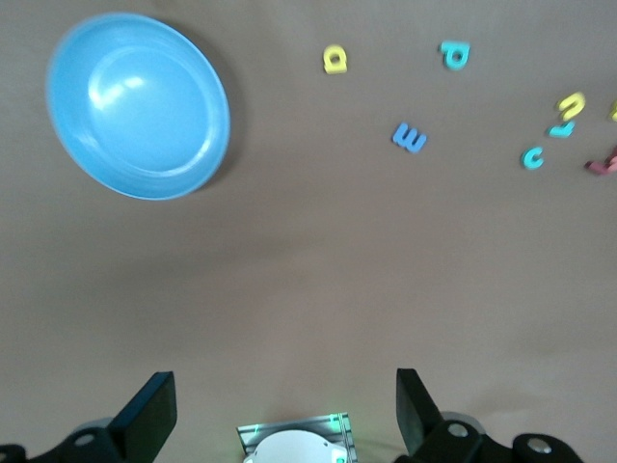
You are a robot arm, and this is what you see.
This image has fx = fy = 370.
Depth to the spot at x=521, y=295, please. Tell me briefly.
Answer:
21.3 inches or so.
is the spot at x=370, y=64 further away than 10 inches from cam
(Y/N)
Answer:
Y
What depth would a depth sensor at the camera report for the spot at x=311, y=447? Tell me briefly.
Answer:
Roughly 24.7 inches.
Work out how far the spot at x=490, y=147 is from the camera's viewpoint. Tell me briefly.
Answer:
Roughly 18.0 inches.
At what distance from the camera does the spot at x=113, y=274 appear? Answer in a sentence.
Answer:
It's about 20.6 inches away.
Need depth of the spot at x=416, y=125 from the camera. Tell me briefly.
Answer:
About 17.6 inches.
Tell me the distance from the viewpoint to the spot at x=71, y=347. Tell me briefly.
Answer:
Depth: 22.6 inches.
